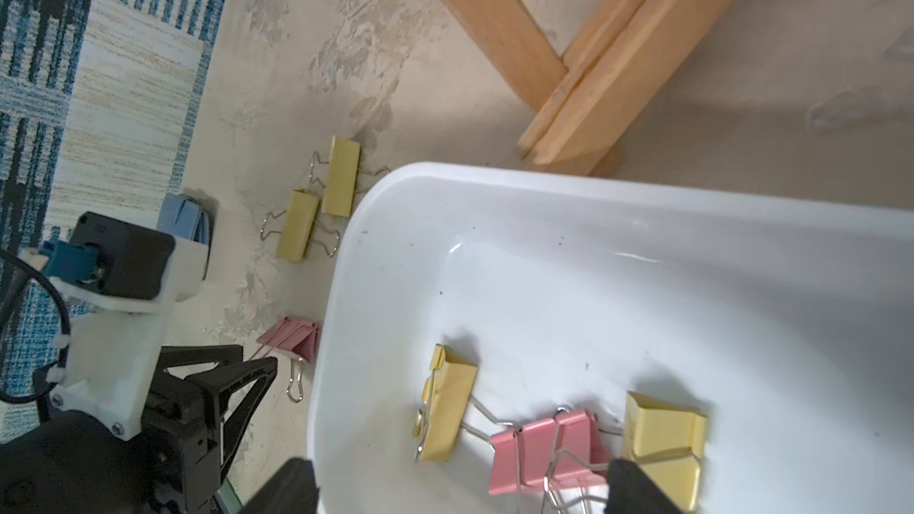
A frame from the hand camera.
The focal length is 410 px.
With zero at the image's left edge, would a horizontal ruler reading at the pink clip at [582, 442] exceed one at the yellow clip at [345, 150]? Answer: Yes.
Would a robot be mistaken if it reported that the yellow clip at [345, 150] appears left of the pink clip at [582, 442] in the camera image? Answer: No.
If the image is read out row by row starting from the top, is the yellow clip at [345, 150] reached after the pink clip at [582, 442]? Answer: No.
